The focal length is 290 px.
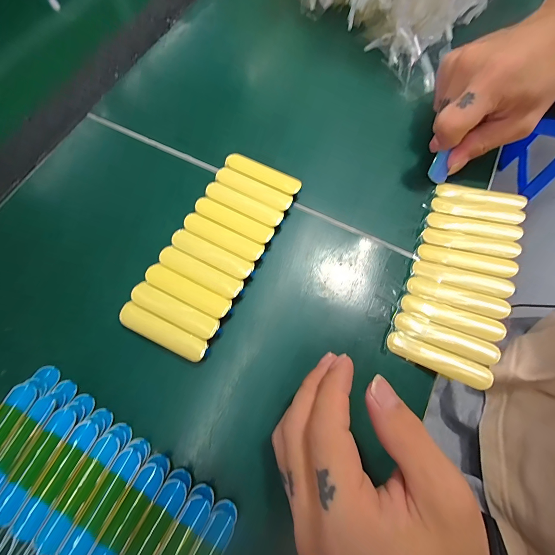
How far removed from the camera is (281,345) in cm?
20.1

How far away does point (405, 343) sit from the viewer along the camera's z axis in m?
0.197

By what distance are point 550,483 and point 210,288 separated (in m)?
0.363

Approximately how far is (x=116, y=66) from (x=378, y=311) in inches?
13.02

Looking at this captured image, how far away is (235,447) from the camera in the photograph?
0.588 feet

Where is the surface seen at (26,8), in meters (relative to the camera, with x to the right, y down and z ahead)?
(-0.888, -0.950, 1.031)

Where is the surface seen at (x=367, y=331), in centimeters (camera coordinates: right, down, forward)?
(6.2, 3.7, 20.3)

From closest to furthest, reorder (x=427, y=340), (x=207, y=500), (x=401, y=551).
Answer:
(x=401, y=551) → (x=207, y=500) → (x=427, y=340)

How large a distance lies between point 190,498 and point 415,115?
1.102ft

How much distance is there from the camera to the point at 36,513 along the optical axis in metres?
0.160

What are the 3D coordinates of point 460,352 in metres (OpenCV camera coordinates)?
(0.118, 0.048, 0.188)

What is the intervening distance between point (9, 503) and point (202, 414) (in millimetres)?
109

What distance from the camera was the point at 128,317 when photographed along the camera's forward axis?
19.3cm

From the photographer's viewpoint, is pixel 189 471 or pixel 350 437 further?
pixel 189 471

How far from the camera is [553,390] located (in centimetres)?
31.4

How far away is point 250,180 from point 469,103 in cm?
15.7

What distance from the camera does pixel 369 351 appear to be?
0.199m

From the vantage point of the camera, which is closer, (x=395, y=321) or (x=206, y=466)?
(x=206, y=466)

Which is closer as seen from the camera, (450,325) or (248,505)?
(248,505)

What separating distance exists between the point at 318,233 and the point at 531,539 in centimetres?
36.4

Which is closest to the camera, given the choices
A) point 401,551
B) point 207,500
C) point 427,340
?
point 401,551

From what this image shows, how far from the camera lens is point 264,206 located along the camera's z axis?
0.221 m

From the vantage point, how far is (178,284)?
20.0 centimetres
